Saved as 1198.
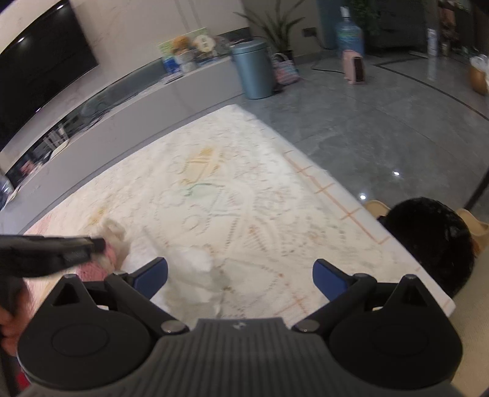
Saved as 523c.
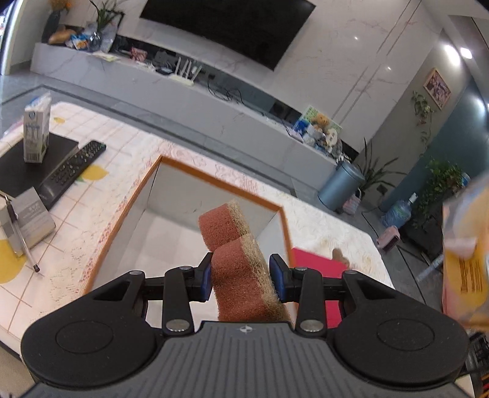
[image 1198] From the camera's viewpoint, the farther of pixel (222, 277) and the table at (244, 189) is the table at (244, 189).
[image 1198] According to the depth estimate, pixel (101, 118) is 53 inches from the camera.
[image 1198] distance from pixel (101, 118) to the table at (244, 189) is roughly 62 inches
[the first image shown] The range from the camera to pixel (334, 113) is 43 inches.
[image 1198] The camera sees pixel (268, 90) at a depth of 56 inches.
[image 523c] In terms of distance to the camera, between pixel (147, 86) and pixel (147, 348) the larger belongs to pixel (147, 86).
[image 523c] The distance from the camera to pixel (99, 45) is 49 inches.
